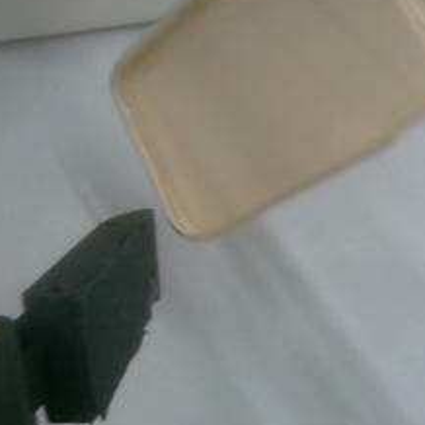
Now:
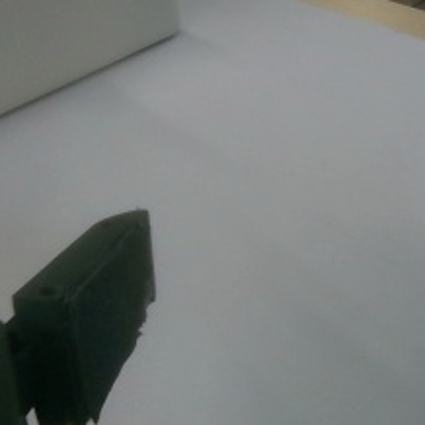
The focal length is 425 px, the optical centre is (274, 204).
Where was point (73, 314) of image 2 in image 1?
on the gripper
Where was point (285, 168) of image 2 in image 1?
[400, 216]
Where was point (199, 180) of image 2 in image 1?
[308, 198]
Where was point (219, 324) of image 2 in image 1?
[318, 388]
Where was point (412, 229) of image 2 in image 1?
out of view
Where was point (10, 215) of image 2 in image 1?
[91, 168]
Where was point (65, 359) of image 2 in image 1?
on the gripper
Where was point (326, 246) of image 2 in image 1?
out of view
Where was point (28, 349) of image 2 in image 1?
on the gripper
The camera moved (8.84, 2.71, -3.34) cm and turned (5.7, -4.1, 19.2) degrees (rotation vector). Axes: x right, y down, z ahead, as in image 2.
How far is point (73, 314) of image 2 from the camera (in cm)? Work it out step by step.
Same point in image 1: it moves with the camera, so can't triangulate
Depth ≈ 6.4 cm
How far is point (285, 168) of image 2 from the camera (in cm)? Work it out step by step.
Same point in image 1: (400, 216)
Lens distortion: small
With the camera's turn undone = (400, 216) rotated by (-5.7, 4.1, -19.2) degrees = (438, 210)
Disparity in x = 438 − 285 = 153 px
Pixels from centre = 438 − 274 = 164 px
Depth = (focal length × move right − pixels from centre × move ahead) / disparity = (425 × 8.84 − 164 × (-3.34)) / 153 = (3757 − (-547.76)) / 153 = 4304.76 / 153 = 28.1 cm
